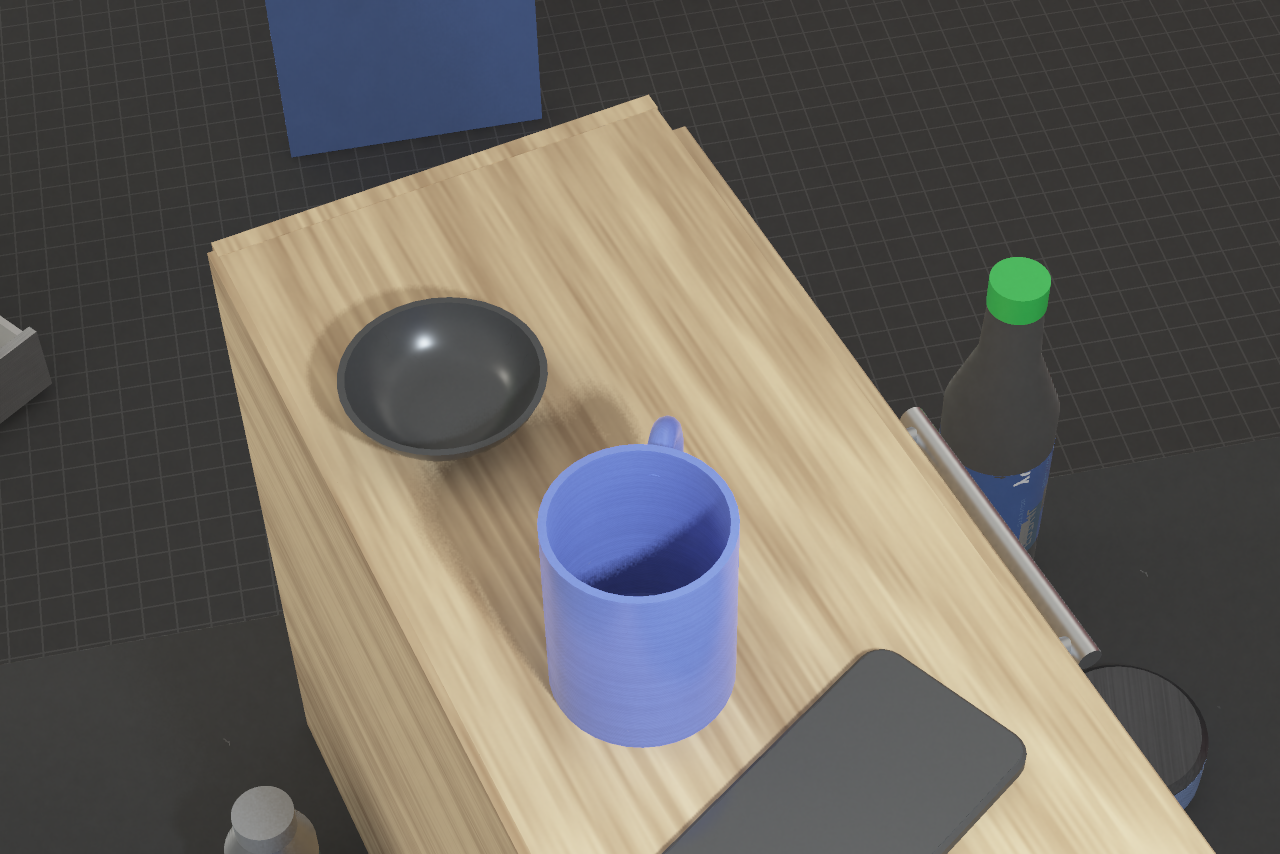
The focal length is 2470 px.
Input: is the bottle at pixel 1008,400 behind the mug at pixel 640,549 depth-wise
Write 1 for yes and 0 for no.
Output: 1
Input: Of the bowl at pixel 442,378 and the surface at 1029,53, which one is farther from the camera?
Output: surface at 1029,53
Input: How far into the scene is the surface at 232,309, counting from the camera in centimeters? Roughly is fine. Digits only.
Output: 103
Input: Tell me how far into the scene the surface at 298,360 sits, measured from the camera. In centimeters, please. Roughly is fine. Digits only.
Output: 101
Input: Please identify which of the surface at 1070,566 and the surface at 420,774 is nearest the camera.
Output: surface at 420,774
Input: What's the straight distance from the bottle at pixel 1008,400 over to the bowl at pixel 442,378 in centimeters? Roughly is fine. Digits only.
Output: 37
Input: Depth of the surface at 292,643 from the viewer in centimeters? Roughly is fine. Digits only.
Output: 125
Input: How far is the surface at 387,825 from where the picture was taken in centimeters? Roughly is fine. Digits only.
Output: 116
